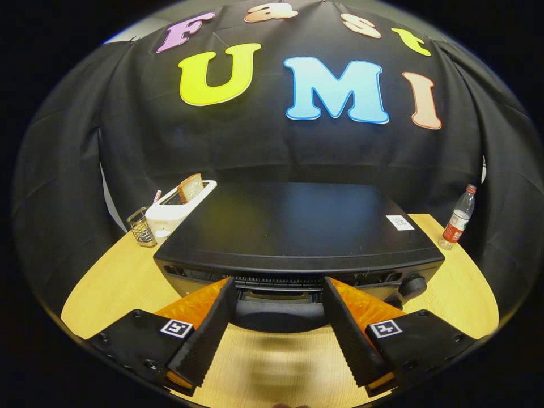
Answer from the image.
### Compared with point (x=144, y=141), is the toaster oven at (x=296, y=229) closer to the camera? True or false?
true

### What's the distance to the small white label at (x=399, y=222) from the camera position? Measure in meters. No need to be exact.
It's roughly 0.19 m from the lens.

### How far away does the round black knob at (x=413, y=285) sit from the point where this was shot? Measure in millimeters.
Roughly 133 mm from the viewpoint.

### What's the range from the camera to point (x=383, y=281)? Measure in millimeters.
It's about 140 mm away.

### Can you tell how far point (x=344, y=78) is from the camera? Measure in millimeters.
That's 422 mm.

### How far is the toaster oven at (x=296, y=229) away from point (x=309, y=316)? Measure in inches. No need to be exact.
~4 in

